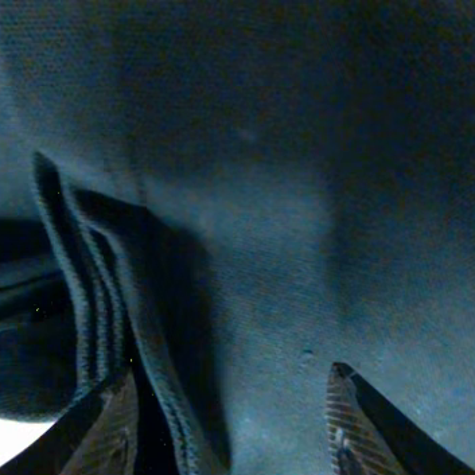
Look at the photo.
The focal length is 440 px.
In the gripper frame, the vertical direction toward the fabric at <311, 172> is up.
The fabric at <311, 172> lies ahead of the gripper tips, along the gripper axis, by 0.042m.
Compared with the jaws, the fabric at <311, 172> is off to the right.
